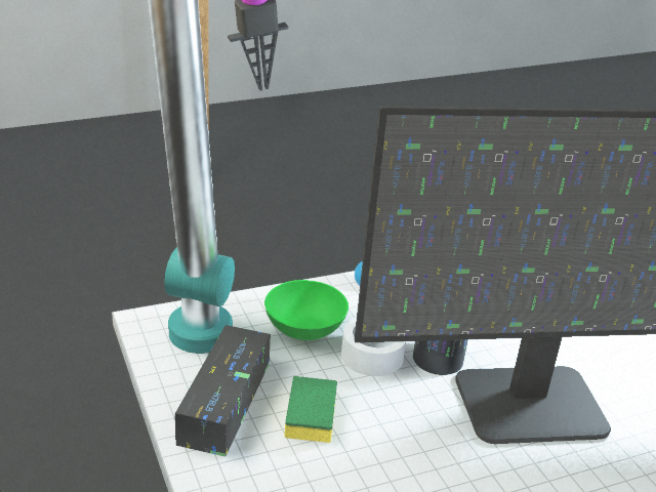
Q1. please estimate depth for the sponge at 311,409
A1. 1.33 m.

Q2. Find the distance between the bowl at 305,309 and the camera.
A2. 1.59 m.

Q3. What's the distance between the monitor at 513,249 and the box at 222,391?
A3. 0.47 m.

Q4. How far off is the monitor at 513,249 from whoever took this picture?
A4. 1.25 m.

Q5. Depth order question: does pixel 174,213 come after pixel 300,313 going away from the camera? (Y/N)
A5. N.

